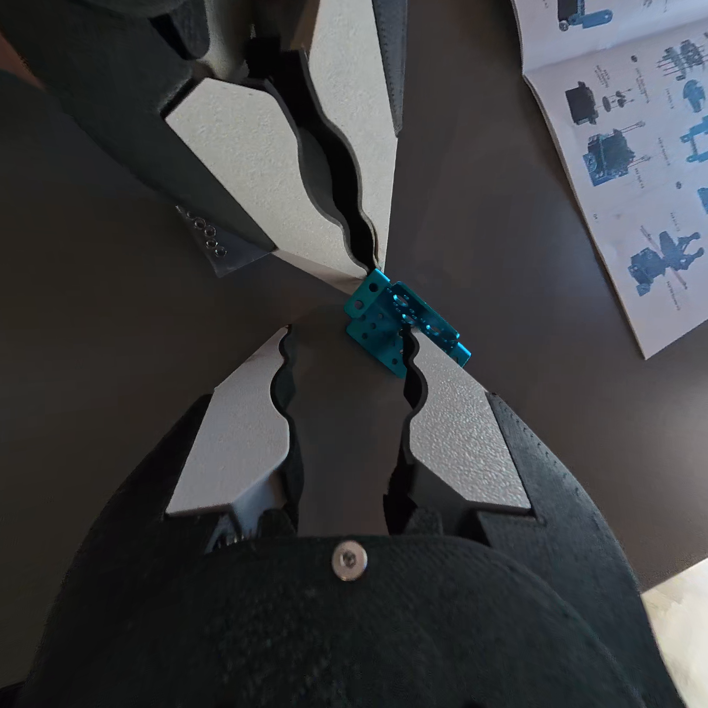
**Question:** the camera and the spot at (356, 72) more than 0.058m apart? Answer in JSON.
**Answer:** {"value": true}

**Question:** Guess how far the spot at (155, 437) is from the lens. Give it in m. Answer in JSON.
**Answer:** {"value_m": 0.139}

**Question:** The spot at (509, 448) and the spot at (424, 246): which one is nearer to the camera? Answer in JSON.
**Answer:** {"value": "spot at (509, 448)"}

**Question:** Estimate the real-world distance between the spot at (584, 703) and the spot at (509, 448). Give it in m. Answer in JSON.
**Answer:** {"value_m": 0.044}

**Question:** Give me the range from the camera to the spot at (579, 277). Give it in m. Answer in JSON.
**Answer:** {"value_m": 0.199}

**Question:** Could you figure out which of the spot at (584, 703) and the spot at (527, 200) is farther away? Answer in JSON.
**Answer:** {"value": "spot at (527, 200)"}

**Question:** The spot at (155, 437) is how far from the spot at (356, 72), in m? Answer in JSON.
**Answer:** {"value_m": 0.161}

